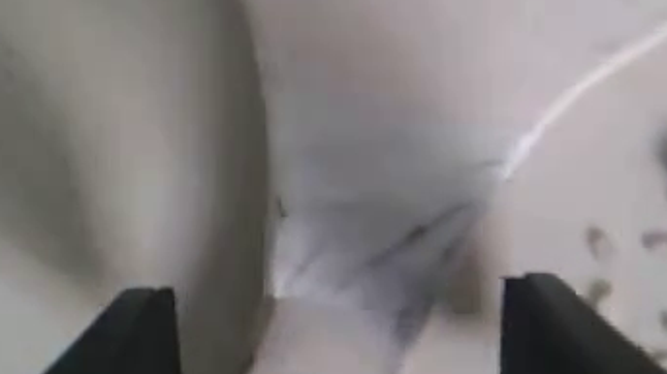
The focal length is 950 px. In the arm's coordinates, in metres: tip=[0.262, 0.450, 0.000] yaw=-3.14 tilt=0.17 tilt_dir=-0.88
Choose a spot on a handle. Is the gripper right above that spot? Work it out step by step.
Handle: pixel (348, 146)
Where the gripper would land: (337, 346)
Gap right in the image ≈ 0.000 m
Gap up in the image ≈ 0.027 m
Image right, in the arm's axes = (cos(yaw), sin(yaw)) = (cos(-3.14), sin(-3.14)) = (-1.000, -0.002)
Image up, in the arm's axes = (-sin(yaw), cos(yaw)) = (0.002, -1.000)
Move = gap right × image right + gap up × image up = 0.000 × (-1.000, -0.002) + 0.027 × (0.002, -1.000) = (0.000, -0.027) m
Target = tip + move = (0.262, 0.450) + (0.000, -0.027) = (0.262, 0.423) m
Length of the move = √(0.000² + (-0.027)²) = 0.027 m
Lined up (within 0.02 m)? 0.027 ≥ 0.02, so no
